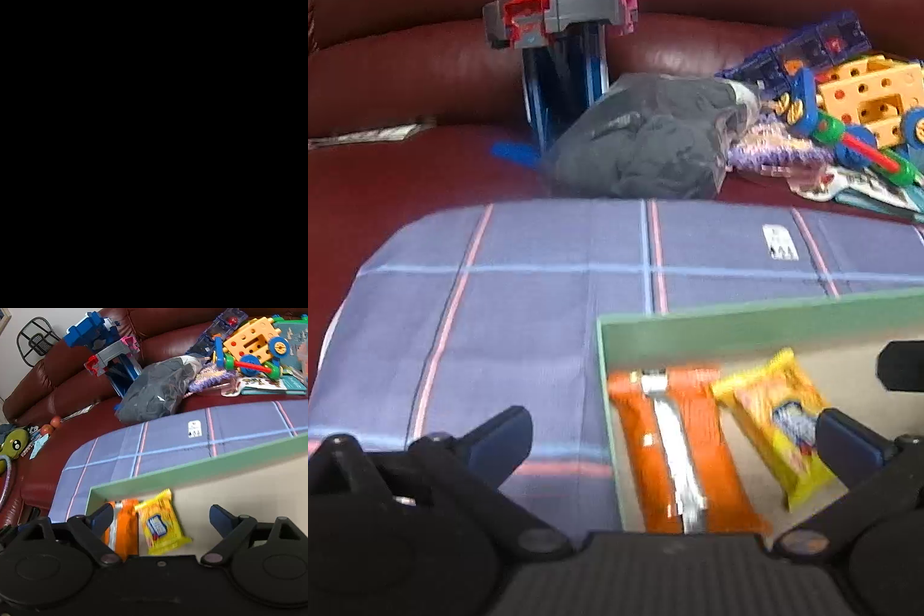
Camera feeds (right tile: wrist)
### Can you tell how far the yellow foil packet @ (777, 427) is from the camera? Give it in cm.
~23.5 centimeters

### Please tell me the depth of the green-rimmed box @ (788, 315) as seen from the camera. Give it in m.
~0.265 meters

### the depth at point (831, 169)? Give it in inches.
~21.8 inches

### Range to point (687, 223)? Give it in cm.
~40.9 centimeters

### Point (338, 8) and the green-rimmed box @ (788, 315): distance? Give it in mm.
~1135 millimeters

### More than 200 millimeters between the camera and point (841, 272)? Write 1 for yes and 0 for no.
1

